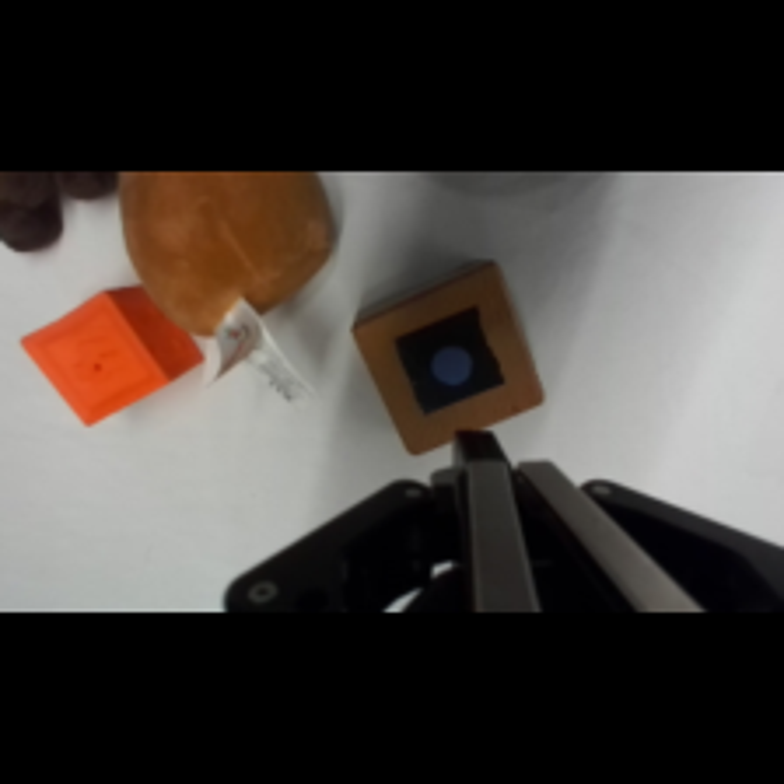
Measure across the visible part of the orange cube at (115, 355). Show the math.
True size ≈ 5.6 cm
Opposite edges: (84, 302), (140, 398)
Apparent size = √((140 - 84)² + (398 - 302)²) = 111 px
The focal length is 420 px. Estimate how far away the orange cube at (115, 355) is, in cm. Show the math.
Distance = focal length · true size / apparent size = 420 · 5.6 / 111 = 21.2 cm
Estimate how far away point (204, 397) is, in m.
0.29
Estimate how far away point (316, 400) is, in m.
0.29
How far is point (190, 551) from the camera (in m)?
0.32
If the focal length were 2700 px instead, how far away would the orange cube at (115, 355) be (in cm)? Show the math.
Distance = focal length · true size / apparent size = 2700 · 5.6 / 111 = 136.2 cm
